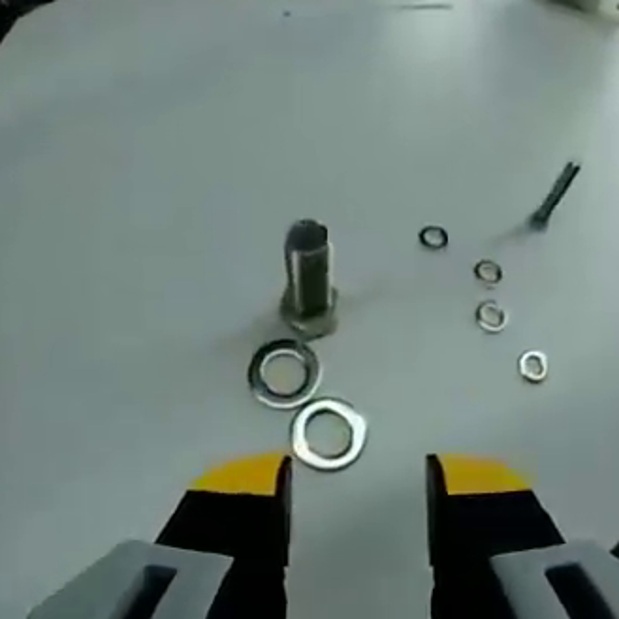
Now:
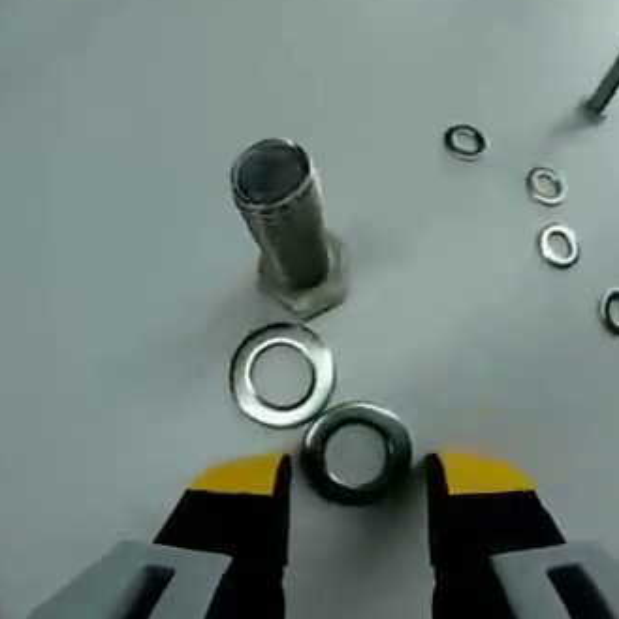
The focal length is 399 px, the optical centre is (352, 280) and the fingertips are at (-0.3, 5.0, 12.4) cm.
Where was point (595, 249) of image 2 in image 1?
[520, 321]
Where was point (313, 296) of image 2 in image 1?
[313, 323]
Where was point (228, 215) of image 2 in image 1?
[262, 257]
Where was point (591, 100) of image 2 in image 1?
[537, 213]
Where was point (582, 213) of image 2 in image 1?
[514, 295]
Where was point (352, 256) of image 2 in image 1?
[342, 303]
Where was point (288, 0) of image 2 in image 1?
[322, 104]
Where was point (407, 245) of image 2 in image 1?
[381, 302]
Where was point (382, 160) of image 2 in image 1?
[373, 243]
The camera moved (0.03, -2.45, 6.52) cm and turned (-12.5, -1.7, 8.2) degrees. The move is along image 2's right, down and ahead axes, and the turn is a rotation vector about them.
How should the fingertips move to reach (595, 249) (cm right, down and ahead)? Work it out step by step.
Match in image 1: (520, 321)
Lens distortion: too large to triangulate
Depth by eye ~ 14.7 cm
Right of the camera ~ 10.3 cm
Down from the camera ~ -1.3 cm
Offset = (right, down, depth) - fingertips = (10.3, -1.3, 14.7) - (-0.3, 5.0, 12.4) = (10.6, -6.3, 2.3) cm
Between the fingers? no
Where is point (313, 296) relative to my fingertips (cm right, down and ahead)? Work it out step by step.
Match in image 1: (313, 323)
Lens distortion: small
With the camera's turn undone = (313, 323) rotated by (12.5, 1.7, -8.2) degrees = (325, 240)
Disparity in y = 240 - 296 = -56 px
Pixels from centre = 240 - 280 = -40 px
Depth = (focal length * move down - pixels from centre * move ahead) / disparity = (399 * (-2.45) - (-40) * 6.52) / (-56) = (-977.55 - (-260.8)) / (-56) = -716.75 / (-56) = 12.8 cm
Right of the camera = (x - centre x) * depth / focal length = (313 - 352) * 12.8 / 399 = -1.3 cm
Down from the camera = (y - centre y) * depth / focal length = (296 - 280) * 12.8 / 399 = 0.5 cm
Offset = (right, down, depth) - fingertips = (-1.3, 0.5, 12.8) - (-0.3, 5.0, 12.4) = (-1.0, -4.5, 0.4) cm
Between the fingers? no
